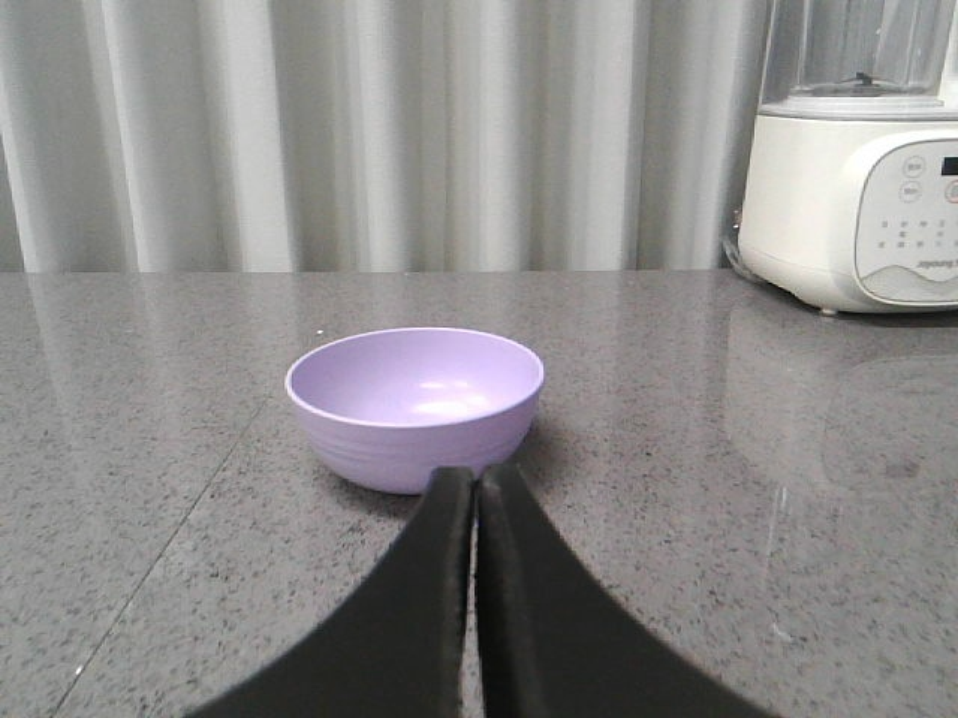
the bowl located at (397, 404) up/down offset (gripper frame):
Down: 122 millimeters
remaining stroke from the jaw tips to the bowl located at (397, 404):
288 millimeters
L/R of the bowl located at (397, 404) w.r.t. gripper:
Left
